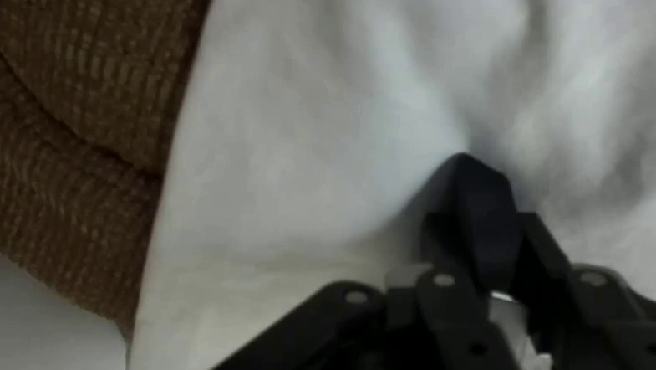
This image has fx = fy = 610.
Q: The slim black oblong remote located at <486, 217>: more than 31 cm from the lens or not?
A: Nope.
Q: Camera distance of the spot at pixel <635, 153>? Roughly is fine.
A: Depth: 14 cm.
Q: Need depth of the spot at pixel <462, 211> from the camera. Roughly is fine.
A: Looks like 14 cm.
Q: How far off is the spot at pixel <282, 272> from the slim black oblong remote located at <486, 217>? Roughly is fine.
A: The distance is about 6 cm.
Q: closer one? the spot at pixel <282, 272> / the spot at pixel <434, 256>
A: The spot at pixel <434, 256>, by the look of it.
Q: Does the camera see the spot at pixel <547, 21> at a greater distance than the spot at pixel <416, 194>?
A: Nope.
